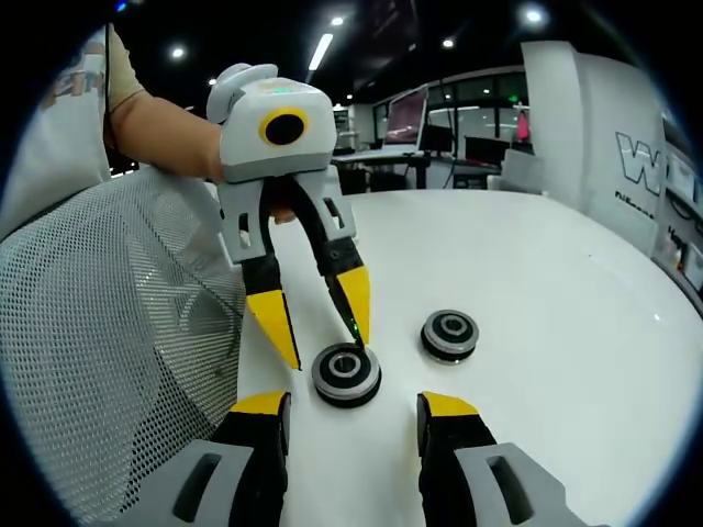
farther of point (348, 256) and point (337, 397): Point (348, 256).
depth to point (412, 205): 48.6 cm.
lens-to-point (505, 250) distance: 29.5 cm.
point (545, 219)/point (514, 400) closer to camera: Point (514, 400).
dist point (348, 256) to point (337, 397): 8.5 cm.
